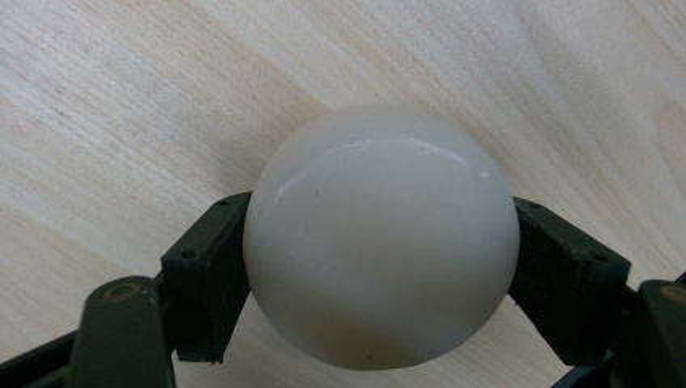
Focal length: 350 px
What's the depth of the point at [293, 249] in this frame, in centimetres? I'd say 7.7 cm.
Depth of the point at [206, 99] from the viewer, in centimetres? 10.2 cm.
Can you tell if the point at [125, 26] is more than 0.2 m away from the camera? no
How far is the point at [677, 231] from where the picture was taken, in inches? It's roughly 5.0 in from the lens.
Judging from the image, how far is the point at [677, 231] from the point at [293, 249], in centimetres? It comes to 14.1 cm.
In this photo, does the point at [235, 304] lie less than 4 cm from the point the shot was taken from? no
